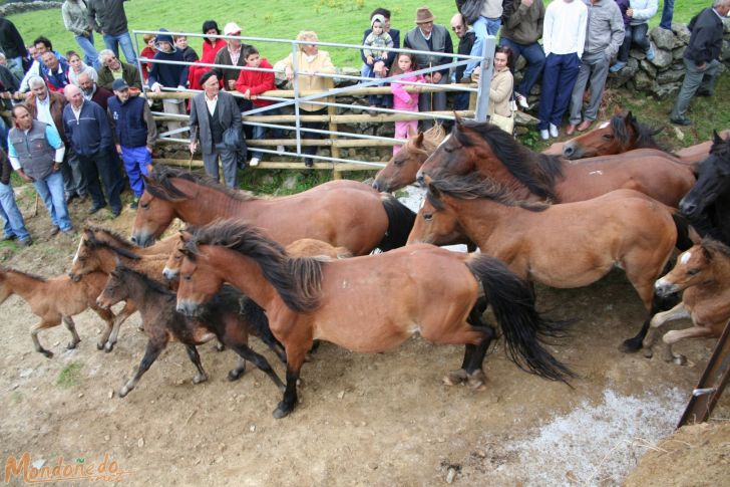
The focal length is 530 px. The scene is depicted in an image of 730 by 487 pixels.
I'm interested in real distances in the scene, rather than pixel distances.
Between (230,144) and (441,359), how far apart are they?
530 cm

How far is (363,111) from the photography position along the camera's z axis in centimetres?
927

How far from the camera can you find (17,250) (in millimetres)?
9195

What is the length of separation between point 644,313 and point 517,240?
79.4 inches

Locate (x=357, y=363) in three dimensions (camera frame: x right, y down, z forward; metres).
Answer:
(-0.08, 1.33, 5.84)

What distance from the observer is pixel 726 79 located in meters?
10.2

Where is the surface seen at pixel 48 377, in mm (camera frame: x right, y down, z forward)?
(-3822, 1611, 6387)

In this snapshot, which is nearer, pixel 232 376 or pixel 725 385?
pixel 725 385

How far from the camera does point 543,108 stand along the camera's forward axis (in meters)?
9.23

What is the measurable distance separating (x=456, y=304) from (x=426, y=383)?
3.97ft

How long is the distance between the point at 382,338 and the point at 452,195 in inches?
64.0

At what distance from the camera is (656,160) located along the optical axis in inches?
241

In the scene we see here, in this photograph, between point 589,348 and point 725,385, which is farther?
point 589,348

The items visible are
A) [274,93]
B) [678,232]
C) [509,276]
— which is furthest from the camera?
[274,93]

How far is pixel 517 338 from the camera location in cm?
512

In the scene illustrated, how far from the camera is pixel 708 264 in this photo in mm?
4766

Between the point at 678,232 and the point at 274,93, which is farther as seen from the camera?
the point at 274,93

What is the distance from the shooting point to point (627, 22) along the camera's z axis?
30.5 feet

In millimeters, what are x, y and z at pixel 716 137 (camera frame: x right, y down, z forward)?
(3716, -1124, 5590)

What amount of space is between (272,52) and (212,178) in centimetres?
917

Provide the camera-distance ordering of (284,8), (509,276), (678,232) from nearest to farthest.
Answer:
1. (509,276)
2. (678,232)
3. (284,8)

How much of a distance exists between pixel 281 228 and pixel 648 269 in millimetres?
3913

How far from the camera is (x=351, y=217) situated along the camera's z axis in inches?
244
